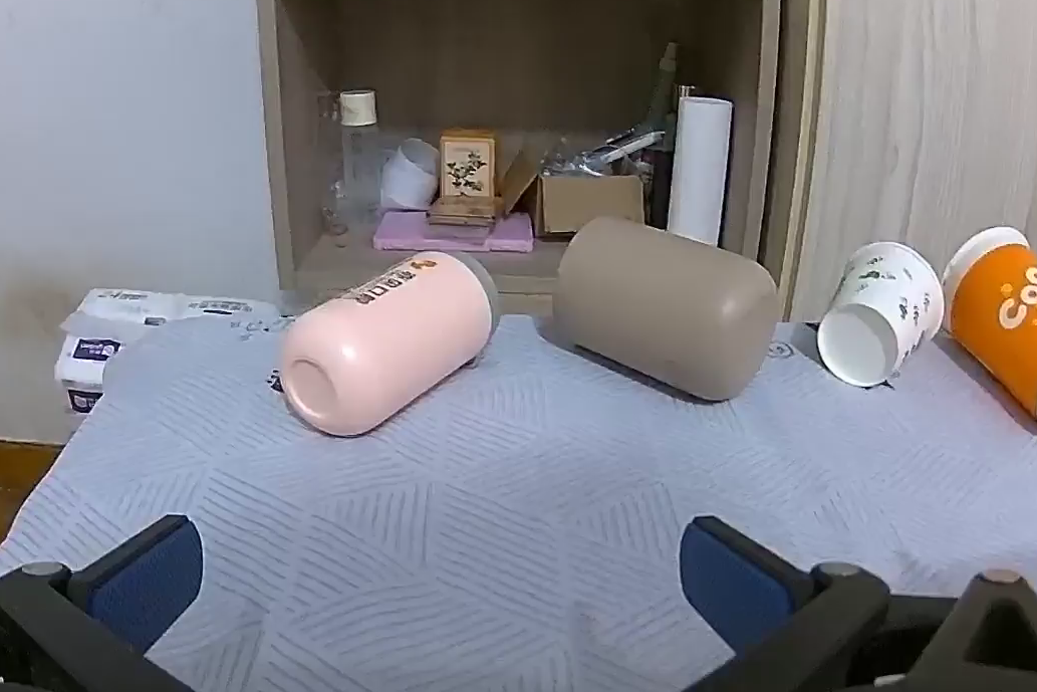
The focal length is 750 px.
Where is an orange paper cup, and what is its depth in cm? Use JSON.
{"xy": [1012, 314], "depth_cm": 35.1}
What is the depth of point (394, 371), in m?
0.339
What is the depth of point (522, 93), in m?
0.921
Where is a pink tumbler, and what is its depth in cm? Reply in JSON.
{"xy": [393, 337], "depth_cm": 33.8}
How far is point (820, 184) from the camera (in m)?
0.610
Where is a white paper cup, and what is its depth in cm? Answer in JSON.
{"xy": [888, 296], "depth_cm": 36.7}
